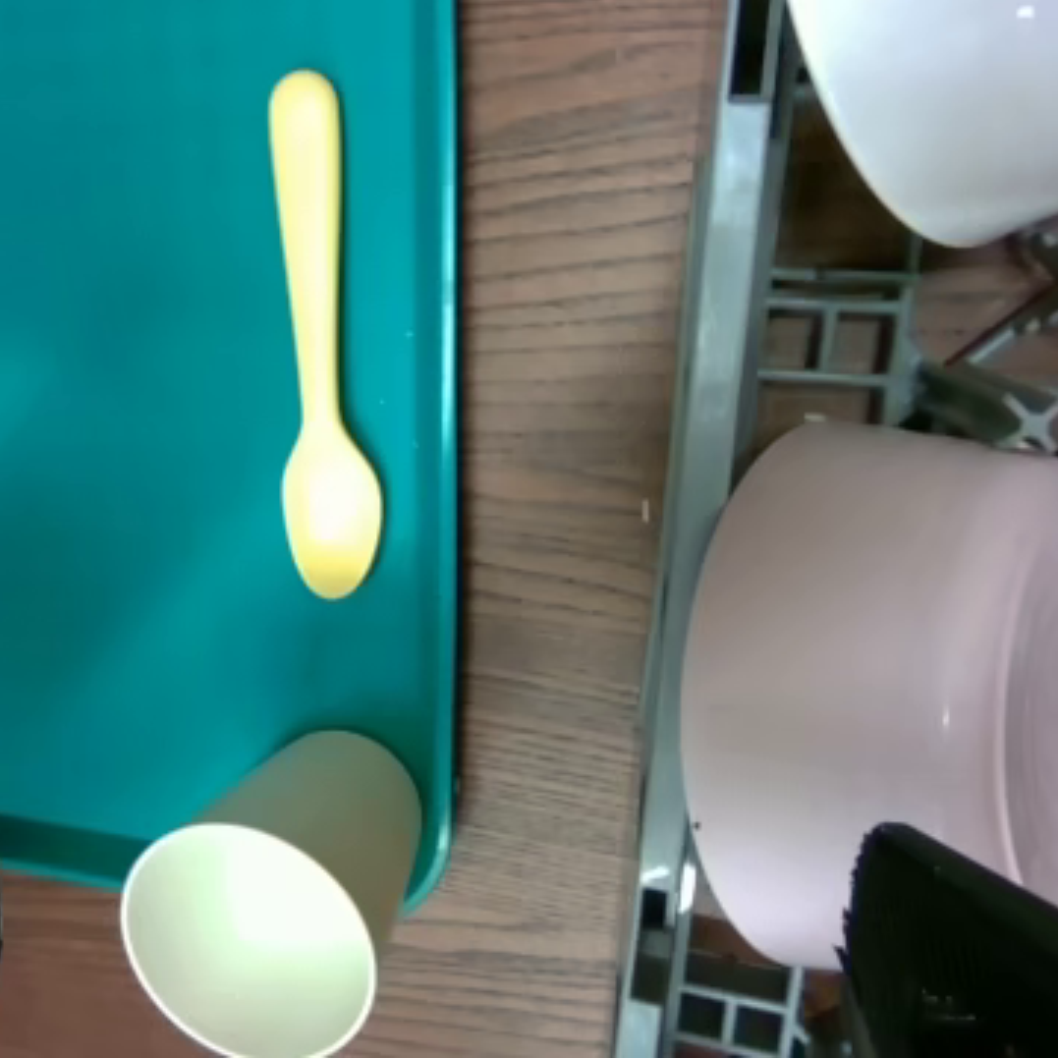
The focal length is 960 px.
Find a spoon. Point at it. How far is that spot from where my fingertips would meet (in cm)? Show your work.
Where the fingertips would meet: pixel (417, 875), depth: about 9.5 cm
Spoon: pixel (331, 487), depth: about 30.4 cm
Ahead = object depth - fingertip depth = 30.4 - 9.5 = 20.9 cm
Right of the fingertips: about -2.8 cm
Down from the fingertips: about -4.6 cm
Total distance = sqrt(ahead^2 + right^2 + down^2) = sqrt(20.9^2 + (-2.8)^2 + (-4.6)^2) = 21.6 cm
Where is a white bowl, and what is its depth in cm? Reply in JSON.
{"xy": [920, 655], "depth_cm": 15.3}
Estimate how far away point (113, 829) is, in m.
0.378
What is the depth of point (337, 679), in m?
0.331
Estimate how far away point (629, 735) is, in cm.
30.9
